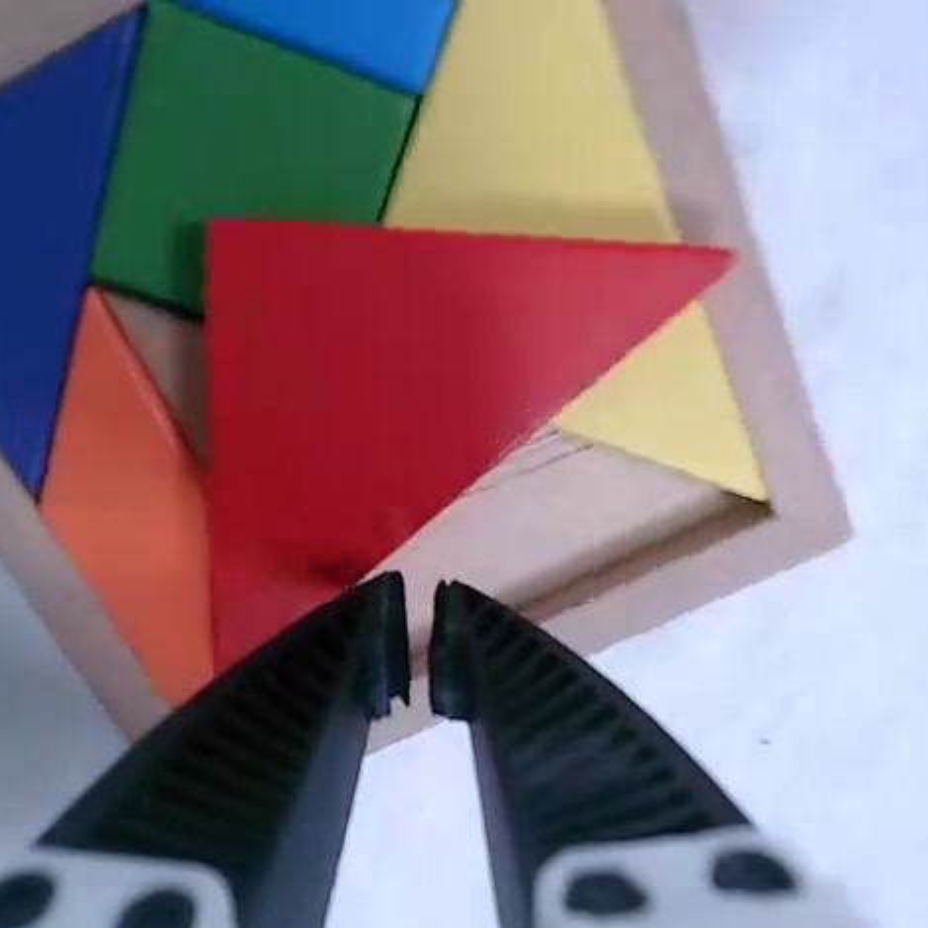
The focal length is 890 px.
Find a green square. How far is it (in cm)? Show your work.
Pixel: (244, 127)
Edges: (119, 138), (375, 219)
Apparent span = √((375 − 119)² + (219 − 138)²) = 269 px
Actual span ≈ 3.4 cm
Distance = focal length × actual span ÷ apparent span = 890 × 3.4 ÷ 269 = 11.2 cm
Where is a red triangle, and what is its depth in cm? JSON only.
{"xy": [384, 361], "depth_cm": 12.1}
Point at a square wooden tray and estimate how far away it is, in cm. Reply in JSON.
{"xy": [600, 543], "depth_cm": 14.3}
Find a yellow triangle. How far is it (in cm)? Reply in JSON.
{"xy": [525, 147], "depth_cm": 11.7}
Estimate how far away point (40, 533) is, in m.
0.13
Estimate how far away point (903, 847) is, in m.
0.17
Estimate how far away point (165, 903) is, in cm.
7.2
